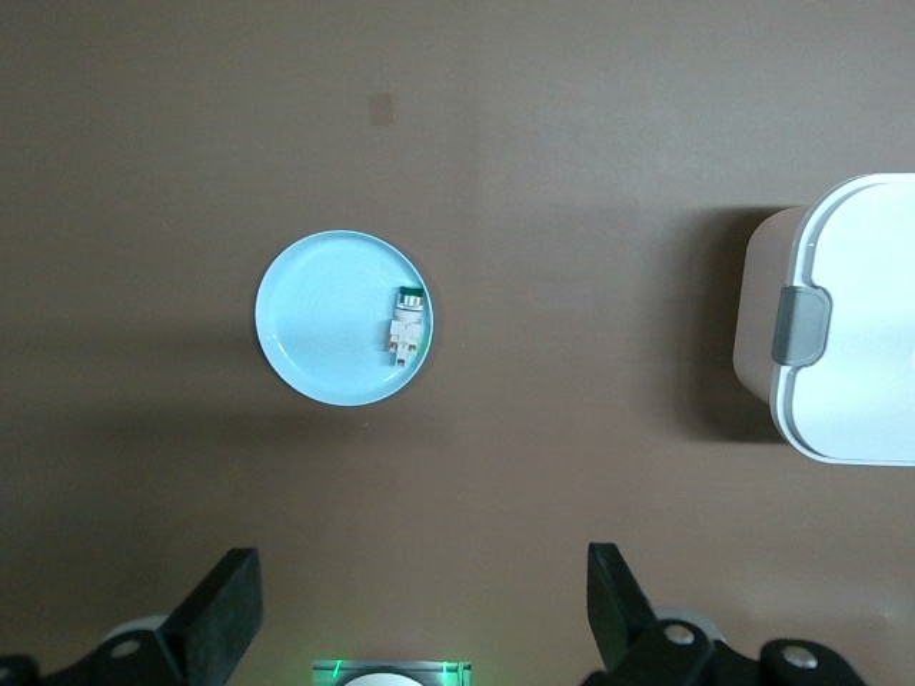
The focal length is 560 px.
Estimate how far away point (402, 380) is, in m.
0.591
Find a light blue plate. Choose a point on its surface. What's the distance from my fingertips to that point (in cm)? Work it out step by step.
Where the fingertips would meet: at (427, 558), depth ≈ 16.4 cm
Light blue plate: at (329, 289), depth ≈ 58.3 cm
Ahead = object depth - fingertip depth = 58.3 - 16.4 = 41.9 cm
Right of the fingertips ≈ -12.9 cm
Down from the fingertips ≈ -12.5 cm
Total distance = √(ahead² + right² + down²) = √(41.9² + (-12.9)² + (-12.5)²) = 45.6 cm
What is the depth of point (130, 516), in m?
0.642
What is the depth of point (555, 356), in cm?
60.2
